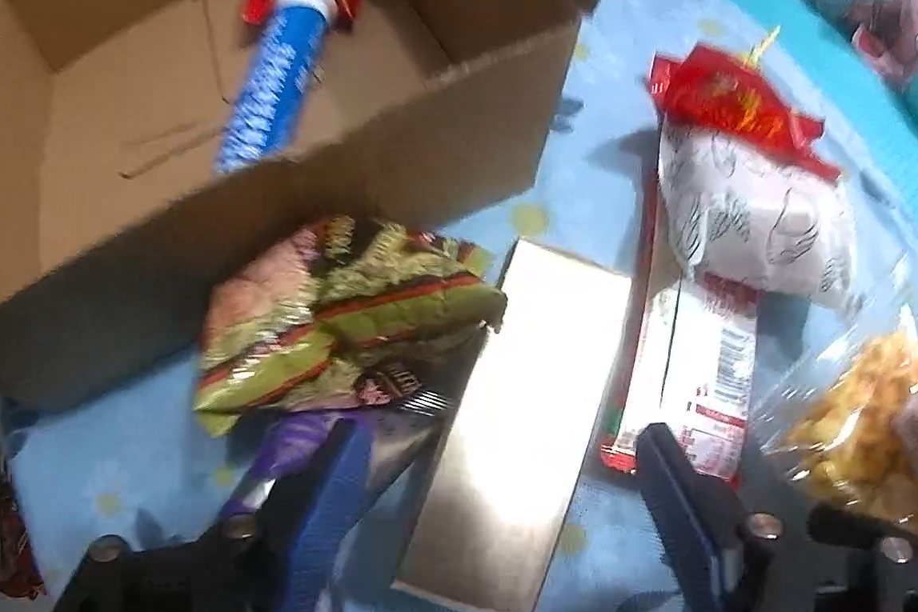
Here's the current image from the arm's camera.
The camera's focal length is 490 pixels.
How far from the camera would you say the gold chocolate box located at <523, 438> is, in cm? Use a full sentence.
From where the picture was taken, the gold chocolate box located at <523, 438> is about 12.0 centimeters away.

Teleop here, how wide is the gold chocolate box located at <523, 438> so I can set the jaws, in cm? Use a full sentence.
The width across the gold chocolate box located at <523, 438> works out to 3.5 centimeters.

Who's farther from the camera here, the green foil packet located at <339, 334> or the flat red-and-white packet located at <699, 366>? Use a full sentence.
Depth comparison of the green foil packet located at <339, 334> and the flat red-and-white packet located at <699, 366>: the farther is the flat red-and-white packet.

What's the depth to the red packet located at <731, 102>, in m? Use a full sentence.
The red packet located at <731, 102> sits 0.174 meters from the camera.

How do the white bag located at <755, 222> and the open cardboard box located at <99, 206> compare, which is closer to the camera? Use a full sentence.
Between the white bag located at <755, 222> and the open cardboard box located at <99, 206>, the one closer to the camera is the white bag.

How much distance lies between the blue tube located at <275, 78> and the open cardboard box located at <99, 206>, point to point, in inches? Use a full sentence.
The straight-line distance between the blue tube located at <275, 78> and the open cardboard box located at <99, 206> is 4.2 inches.

